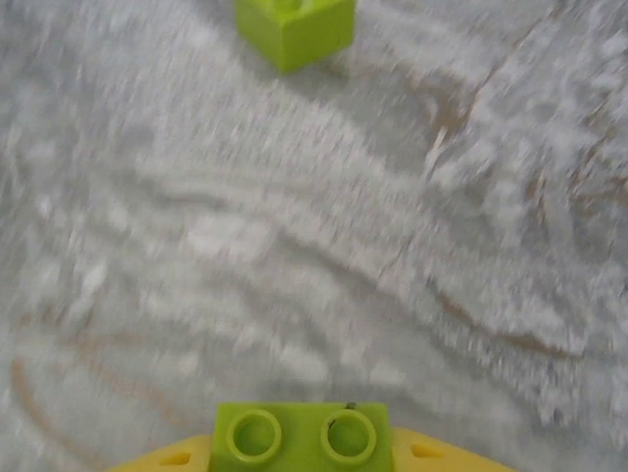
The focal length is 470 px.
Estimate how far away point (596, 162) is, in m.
0.141
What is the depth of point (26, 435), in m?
0.102
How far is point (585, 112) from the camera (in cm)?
15.2
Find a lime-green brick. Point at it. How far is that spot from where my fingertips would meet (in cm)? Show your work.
Where the fingertips would meet: pixel (298, 458), depth ~ 9.3 cm
Lime-green brick: pixel (296, 31), depth ~ 15.1 cm
Ahead = object depth - fingertip depth = 15.1 - 9.3 = 5.8 cm
Right of the fingertips ~ 0.0 cm
Down from the fingertips ~ -11.7 cm
Total distance = sqrt(ahead**2 + right**2 + down**2) = sqrt(5.8**2 + 0.0**2 + (-11.7)**2) = 13.1 cm
